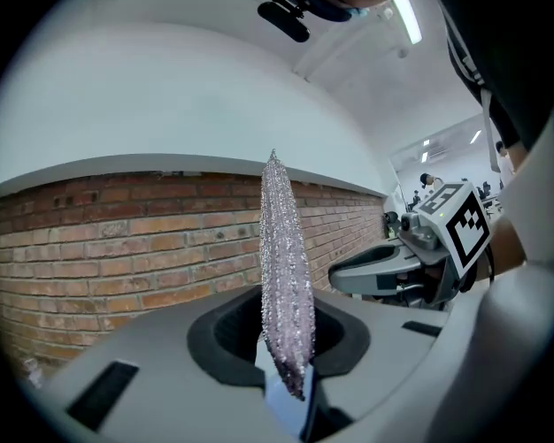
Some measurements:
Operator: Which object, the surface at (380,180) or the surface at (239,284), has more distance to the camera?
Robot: The surface at (380,180) is the more distant one.
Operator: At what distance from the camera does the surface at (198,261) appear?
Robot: 401 millimetres, roughly.
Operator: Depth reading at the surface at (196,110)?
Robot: That's 358 millimetres.
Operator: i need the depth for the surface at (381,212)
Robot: It's about 1842 millimetres away.
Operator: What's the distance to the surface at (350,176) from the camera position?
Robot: The camera is 949 millimetres from the surface at (350,176).
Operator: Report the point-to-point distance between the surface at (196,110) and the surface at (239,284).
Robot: My estimate is 672 millimetres.
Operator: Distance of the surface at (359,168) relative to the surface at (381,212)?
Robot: Roughly 1167 millimetres in a straight line.
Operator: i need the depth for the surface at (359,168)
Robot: 1158 millimetres from the camera.
